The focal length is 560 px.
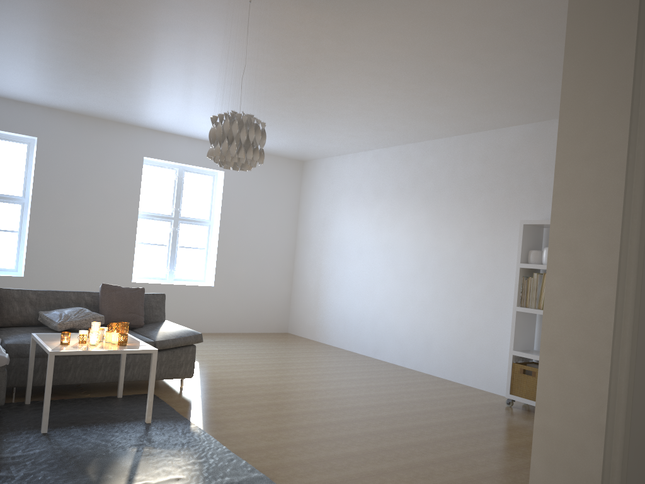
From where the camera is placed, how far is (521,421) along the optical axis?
4739 mm

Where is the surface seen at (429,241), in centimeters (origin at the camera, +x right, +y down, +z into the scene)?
(128, -12, 668)

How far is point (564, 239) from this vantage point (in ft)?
3.64

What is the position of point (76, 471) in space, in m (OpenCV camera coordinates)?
(-1.27, 1.14, 2.88)

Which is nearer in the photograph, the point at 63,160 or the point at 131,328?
the point at 131,328

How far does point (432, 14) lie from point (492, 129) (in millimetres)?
2842

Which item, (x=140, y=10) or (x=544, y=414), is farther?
(x=140, y=10)

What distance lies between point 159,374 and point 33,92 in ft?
12.2

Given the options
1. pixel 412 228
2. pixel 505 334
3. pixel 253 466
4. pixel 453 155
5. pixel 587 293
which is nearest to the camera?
pixel 587 293

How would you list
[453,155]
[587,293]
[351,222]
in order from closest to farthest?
[587,293] → [453,155] → [351,222]

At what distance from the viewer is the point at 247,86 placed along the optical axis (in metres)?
5.30

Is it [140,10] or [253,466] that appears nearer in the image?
[253,466]

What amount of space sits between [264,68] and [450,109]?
6.23ft

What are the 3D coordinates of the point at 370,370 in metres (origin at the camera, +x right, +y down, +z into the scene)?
(0.56, 1.38, 6.44)

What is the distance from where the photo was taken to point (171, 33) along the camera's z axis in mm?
4146

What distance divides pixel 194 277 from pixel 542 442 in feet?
25.0

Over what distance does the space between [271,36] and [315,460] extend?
2913mm

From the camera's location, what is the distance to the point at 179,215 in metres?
8.13

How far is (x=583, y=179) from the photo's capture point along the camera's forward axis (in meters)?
1.09

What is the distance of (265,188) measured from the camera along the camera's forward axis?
8.71 metres

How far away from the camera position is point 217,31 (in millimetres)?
4032

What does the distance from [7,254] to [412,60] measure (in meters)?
5.51

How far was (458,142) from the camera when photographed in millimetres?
6443
